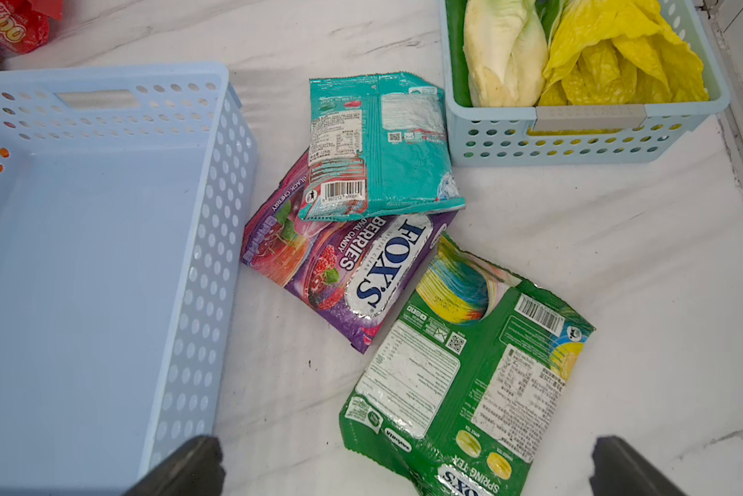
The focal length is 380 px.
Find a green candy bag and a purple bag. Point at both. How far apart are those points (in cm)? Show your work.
Green candy bag: at (465, 400), depth ≈ 27.2 cm
Purple bag: at (348, 275), depth ≈ 30.6 cm
Difference in the image plane ≈ 11.9 cm
Depth difference = 30.6 - 27.2 = 3.4 cm
Total distance = sqrt(difference in the image plane^2 + depth difference^2) = sqrt(11.9^2 + 3.4^2) = 12.4 cm
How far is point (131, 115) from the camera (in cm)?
33.8
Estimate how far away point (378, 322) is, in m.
0.295
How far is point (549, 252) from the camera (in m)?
0.333
